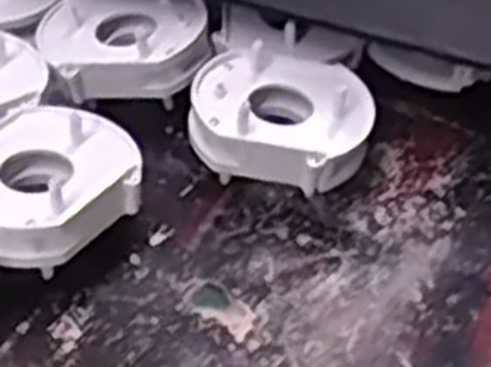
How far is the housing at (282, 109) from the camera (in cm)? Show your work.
Edges: (187, 117), (376, 117)
Real size ≈ 7.7 cm
Apparent size = 376 - 187 = 189 px
Focal length ≈ 1050 px
Distance = focal length × real size / apparent size = 1050 × 7.7 / 189 = 42.8 cm
